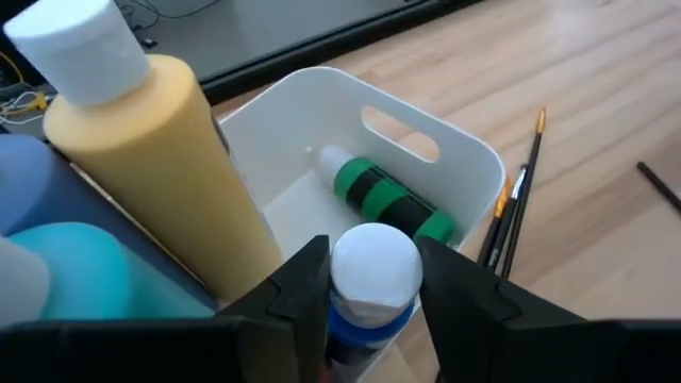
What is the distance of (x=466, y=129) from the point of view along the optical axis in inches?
11.20

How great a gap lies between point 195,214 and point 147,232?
2.3 centimetres

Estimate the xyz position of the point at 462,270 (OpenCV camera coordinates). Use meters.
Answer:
(0.027, 0.017, 0.078)

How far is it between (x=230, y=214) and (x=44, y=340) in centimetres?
11.9

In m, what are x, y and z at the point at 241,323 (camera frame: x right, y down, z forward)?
(-0.011, 0.014, 0.038)

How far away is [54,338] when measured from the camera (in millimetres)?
35

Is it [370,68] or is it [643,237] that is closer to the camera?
[643,237]

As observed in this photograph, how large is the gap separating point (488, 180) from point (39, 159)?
0.170 metres

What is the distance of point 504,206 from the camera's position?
0.775 ft

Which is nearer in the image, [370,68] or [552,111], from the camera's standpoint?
[552,111]

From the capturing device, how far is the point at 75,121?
101mm

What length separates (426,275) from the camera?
0.092m

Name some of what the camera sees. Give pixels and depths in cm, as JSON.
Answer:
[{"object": "white cap", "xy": [371, 261], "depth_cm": 9.7}, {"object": "white tub", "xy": [467, 160], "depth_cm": 17.3}, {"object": "teal bottle", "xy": [73, 278], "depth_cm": 6.6}, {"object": "green bottle", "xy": [388, 202], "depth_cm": 20.3}, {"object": "yellow bottle", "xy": [160, 182], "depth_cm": 11.7}]

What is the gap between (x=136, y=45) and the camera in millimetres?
104

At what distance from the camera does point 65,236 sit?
0.247 feet

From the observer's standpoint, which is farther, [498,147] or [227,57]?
[227,57]

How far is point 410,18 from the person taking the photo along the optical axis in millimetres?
372

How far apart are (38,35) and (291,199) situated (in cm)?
17.6
